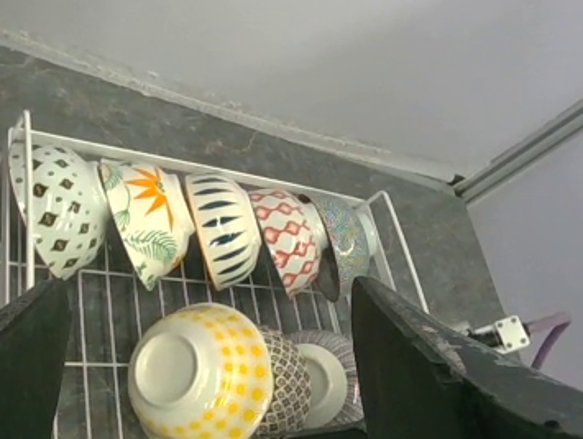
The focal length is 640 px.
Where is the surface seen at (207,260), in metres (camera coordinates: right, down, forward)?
(-0.073, 0.035, 0.548)

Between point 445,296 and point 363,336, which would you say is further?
point 445,296

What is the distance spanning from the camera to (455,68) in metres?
0.857

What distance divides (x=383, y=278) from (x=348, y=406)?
0.197m

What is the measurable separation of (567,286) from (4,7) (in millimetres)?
832

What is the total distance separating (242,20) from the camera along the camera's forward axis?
709 mm

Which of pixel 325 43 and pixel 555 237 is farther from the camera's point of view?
pixel 555 237

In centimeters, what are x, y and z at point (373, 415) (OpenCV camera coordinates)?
(1.6, 3.8, 12.9)

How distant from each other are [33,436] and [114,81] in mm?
672

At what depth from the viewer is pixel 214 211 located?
1.797 feet

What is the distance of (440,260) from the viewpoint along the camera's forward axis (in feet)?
3.173

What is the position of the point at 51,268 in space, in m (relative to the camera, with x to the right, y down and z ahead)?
(-0.181, 0.037, 0.468)

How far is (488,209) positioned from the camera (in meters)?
1.108

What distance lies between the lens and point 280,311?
718 millimetres

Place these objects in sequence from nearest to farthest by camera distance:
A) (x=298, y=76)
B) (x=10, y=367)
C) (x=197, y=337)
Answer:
1. (x=10, y=367)
2. (x=197, y=337)
3. (x=298, y=76)

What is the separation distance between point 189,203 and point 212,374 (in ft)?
0.534

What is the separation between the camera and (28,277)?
1.373 feet

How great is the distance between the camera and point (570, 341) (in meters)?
0.947

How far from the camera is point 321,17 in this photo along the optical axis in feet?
2.390

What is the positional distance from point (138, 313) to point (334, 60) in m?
0.396

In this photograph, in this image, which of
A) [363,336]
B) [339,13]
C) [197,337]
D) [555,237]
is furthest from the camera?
[555,237]

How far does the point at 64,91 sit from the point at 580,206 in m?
0.741

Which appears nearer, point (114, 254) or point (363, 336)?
point (363, 336)
